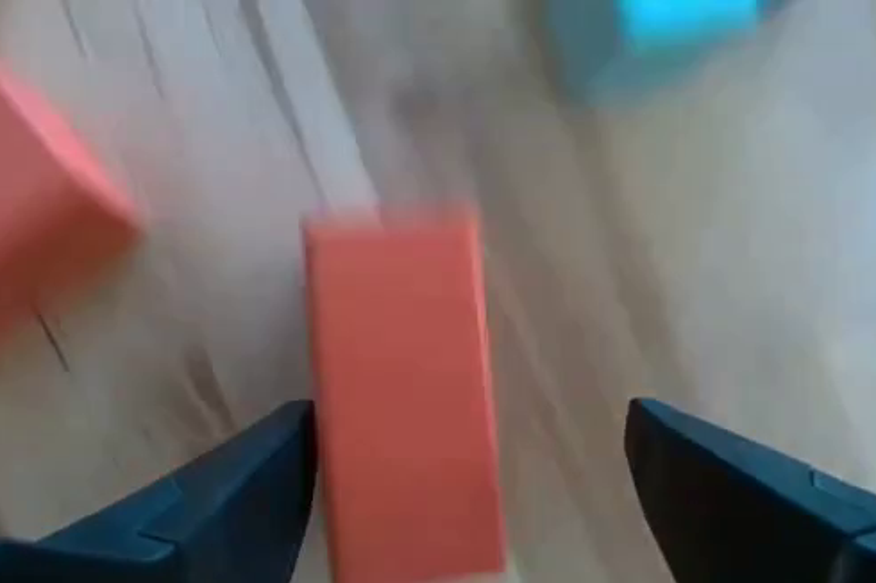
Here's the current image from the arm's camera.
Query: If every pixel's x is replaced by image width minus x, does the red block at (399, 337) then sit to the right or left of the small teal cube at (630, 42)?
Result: right
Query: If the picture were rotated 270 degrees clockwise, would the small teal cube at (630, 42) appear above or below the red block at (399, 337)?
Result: above
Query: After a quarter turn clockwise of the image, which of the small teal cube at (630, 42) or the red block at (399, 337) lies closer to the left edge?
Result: the red block
